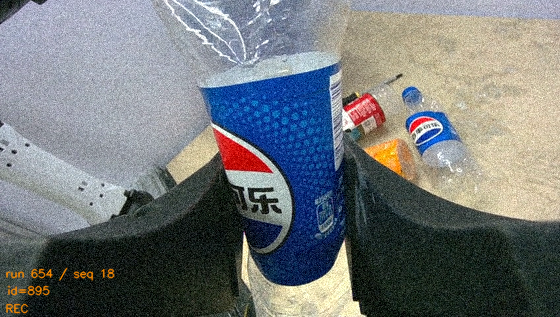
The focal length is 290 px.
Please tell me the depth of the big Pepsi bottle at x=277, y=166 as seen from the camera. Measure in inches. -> The distance from the camera to the big Pepsi bottle at x=277, y=166 is 4.0 inches.
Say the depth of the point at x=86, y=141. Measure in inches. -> The z-distance from the camera to the point at x=86, y=141 is 25.9 inches.
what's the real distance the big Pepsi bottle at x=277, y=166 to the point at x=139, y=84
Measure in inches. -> The actual distance between the big Pepsi bottle at x=277, y=166 and the point at x=139, y=84 is close to 28.6 inches.
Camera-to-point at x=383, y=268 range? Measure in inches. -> The distance between the camera and the point at x=383, y=268 comes out to 3.0 inches.
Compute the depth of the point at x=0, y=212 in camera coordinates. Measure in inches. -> The range from the camera to the point at x=0, y=212 is 23.3 inches.
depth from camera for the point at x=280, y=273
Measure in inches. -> The z-distance from the camera to the point at x=280, y=273 is 4.7 inches.
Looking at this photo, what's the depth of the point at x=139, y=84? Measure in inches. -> The distance between the camera and the point at x=139, y=84 comes out to 27.7 inches.
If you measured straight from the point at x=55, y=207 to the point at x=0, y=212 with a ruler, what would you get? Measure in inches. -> A straight line from the point at x=55, y=207 to the point at x=0, y=212 would be 3.5 inches long.
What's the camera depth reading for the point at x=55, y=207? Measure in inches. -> The camera is separated from the point at x=55, y=207 by 25.4 inches.
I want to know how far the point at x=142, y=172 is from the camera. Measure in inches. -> Judging by eye, the point at x=142, y=172 is 29.0 inches from the camera.
